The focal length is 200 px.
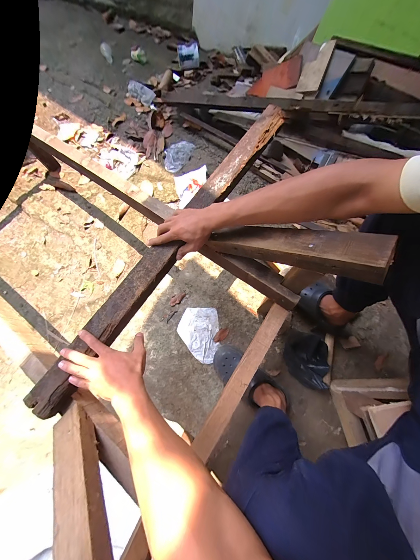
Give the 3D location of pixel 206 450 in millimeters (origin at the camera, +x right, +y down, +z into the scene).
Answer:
(-8, 348, 404)

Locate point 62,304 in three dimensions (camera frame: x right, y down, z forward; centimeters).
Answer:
(-60.0, 10.1, 80.5)

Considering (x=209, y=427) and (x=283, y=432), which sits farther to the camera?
(x=209, y=427)

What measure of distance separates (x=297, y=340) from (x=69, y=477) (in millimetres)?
603

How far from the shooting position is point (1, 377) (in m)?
0.727

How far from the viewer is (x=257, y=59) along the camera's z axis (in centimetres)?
100.2

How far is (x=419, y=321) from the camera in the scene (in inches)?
13.03

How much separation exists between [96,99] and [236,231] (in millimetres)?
1447

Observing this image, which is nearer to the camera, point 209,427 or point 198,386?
point 209,427

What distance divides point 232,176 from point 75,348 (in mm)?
527

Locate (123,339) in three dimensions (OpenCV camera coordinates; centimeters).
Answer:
(-32.3, 22.4, 74.3)

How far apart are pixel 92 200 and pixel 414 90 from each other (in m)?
1.403

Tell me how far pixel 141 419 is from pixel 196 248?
0.312 metres

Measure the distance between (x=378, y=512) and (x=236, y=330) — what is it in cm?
53.1

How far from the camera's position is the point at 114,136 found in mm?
1071

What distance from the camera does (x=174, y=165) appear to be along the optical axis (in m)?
1.011

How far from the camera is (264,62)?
3.189 ft

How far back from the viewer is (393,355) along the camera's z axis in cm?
67.7

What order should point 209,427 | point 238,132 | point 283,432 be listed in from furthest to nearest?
point 238,132 → point 209,427 → point 283,432

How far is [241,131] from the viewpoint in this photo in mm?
1060

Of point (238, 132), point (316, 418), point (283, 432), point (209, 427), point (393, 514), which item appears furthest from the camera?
point (238, 132)

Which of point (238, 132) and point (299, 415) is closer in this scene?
point (299, 415)

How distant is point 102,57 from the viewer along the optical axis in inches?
48.80
